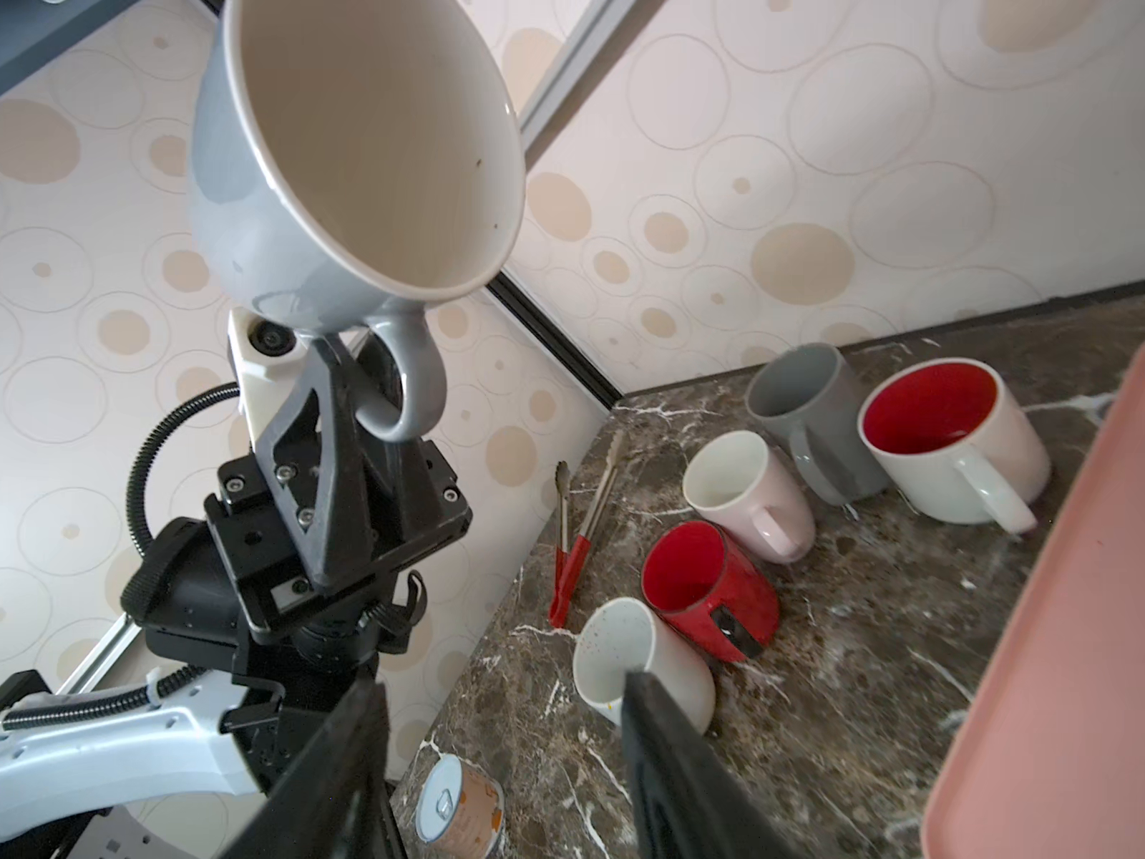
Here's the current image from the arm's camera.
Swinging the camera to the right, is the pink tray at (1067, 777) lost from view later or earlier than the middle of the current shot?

Later.

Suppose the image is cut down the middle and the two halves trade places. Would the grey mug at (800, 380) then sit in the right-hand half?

No.

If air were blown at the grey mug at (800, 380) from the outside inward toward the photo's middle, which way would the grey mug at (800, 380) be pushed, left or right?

Left.

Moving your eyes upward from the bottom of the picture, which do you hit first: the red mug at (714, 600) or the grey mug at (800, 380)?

The red mug.

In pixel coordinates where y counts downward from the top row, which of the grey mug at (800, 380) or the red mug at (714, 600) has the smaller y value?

The grey mug.

